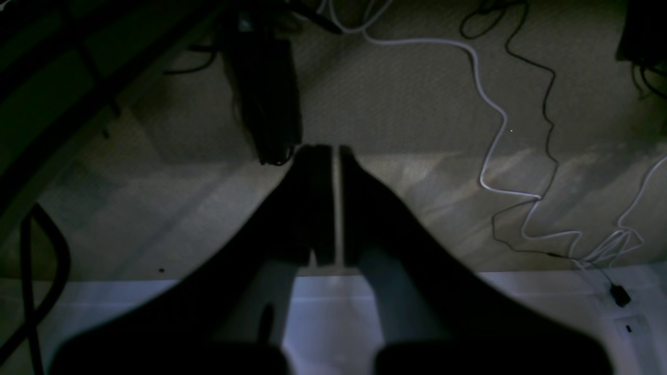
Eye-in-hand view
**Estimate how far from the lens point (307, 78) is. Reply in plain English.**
In camera coordinates, point (307, 78) has a depth of 23.7 inches.

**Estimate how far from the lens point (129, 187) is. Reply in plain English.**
In camera coordinates, point (129, 187) has a depth of 31.7 inches.

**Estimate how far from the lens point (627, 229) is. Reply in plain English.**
In camera coordinates, point (627, 229) has a depth of 40.3 inches.

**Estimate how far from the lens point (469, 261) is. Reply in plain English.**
In camera coordinates, point (469, 261) has a depth of 45.1 inches.

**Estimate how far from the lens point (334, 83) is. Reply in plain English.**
In camera coordinates, point (334, 83) has a depth of 24.1 inches.

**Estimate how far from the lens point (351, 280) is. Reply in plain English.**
In camera coordinates, point (351, 280) has a depth of 49.0 inches.

